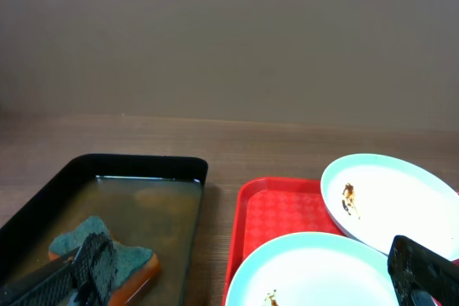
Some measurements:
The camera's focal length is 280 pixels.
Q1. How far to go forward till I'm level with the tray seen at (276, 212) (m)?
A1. Around 0.215 m to go.

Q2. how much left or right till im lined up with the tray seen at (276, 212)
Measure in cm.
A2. 3.2 cm right, more or less.

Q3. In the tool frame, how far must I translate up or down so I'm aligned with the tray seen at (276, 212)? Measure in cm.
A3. It's 15.1 cm down in the gripper's frame.

